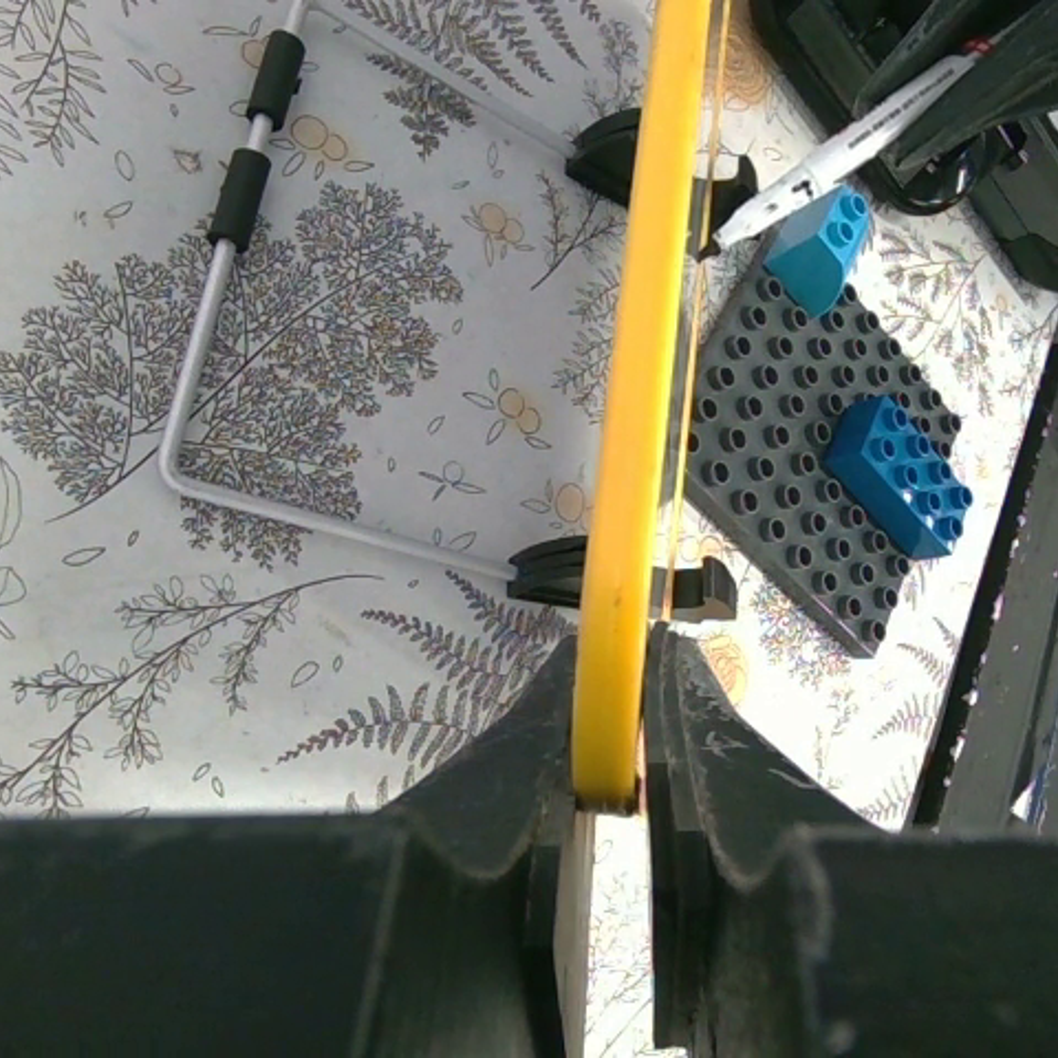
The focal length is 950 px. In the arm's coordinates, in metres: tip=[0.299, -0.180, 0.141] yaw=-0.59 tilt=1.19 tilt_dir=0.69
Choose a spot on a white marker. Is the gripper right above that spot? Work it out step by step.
White marker: at (856, 144)
Spot straight below the gripper: (347, 695)
Error right in the picture ≈ 0.079 m
Error up in the picture ≈ 0.135 m
Picture right, in the arm's axes = (cos(yaw), sin(yaw)) = (cos(-0.59), sin(-0.59)) = (0.831, -0.556)
Picture up, in the arm's axes = (-sin(yaw), cos(yaw)) = (0.556, 0.831)
Move = error right × picture right + error up × picture up = 0.079 × (0.831, -0.556) + 0.135 × (0.556, 0.831) = (0.141, 0.068) m
Target = tip + move = (0.299, -0.180) + (0.141, 0.068) = (0.440, -0.112) m
Distance to move = √(0.141² + 0.068²) = 0.157 m
Lined up (within 0.02 m)? 0.157 ≥ 0.02, so no
